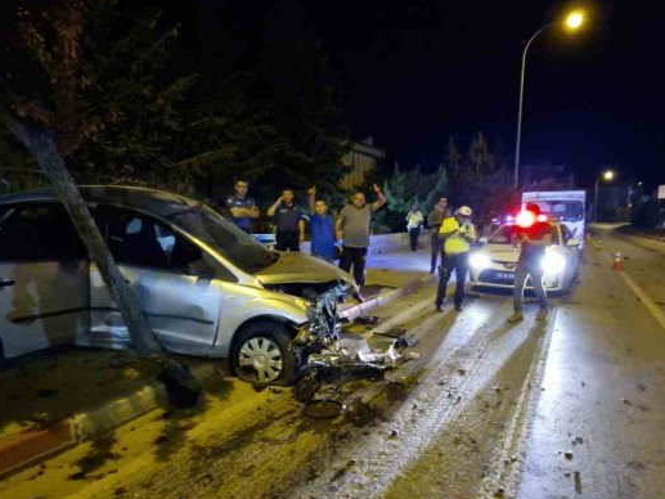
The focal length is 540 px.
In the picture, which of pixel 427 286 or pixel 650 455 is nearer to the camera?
pixel 650 455

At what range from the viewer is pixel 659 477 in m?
3.28

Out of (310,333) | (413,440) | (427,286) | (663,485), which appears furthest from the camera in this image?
(427,286)

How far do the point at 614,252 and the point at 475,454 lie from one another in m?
21.2

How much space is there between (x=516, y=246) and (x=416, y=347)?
4850 millimetres

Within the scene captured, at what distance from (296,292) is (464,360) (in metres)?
2.07

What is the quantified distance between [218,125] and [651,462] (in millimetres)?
11858

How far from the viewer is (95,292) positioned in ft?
17.1

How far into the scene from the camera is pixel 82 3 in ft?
15.6

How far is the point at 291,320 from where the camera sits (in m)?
4.78

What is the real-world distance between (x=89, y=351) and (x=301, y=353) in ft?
7.62

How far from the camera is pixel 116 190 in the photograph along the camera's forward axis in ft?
18.8

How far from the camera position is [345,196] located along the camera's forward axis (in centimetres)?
2060

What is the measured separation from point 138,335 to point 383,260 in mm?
11607

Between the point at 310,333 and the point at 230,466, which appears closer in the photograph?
the point at 230,466

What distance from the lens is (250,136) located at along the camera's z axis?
15.9 meters

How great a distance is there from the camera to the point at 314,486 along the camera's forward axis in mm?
3187

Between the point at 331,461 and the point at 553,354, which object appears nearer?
the point at 331,461

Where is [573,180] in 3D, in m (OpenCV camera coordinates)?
(29.79, -8.49, 66.90)

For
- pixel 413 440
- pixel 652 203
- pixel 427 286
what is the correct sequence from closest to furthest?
pixel 413 440
pixel 427 286
pixel 652 203

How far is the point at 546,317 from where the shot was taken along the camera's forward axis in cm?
825

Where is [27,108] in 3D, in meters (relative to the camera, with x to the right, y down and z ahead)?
(-2.50, -1.15, 4.50)

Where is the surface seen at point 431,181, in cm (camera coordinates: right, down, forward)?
(571, -388, 3123)
